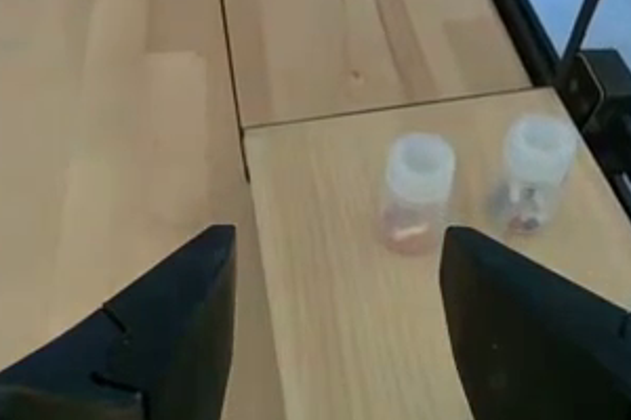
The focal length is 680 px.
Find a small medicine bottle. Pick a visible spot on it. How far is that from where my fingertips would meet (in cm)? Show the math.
Where the fingertips would meet: pixel (340, 268), depth ≈ 11.0 cm
Small medicine bottle: pixel (419, 175), depth ≈ 31.6 cm
Forward = object depth − fingertip depth = 31.6 − 11.0 = 20.6 cm
Right of the fingertips ≈ 5.6 cm
Down from the fingertips ≈ -0.7 cm
Straight-line distance = √(forward² + right² + down²) = √(20.6² + 5.6² + (-0.7)²) = 21.4 cm
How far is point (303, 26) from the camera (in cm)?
55.1
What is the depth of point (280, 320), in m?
0.336
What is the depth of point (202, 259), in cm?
9.4
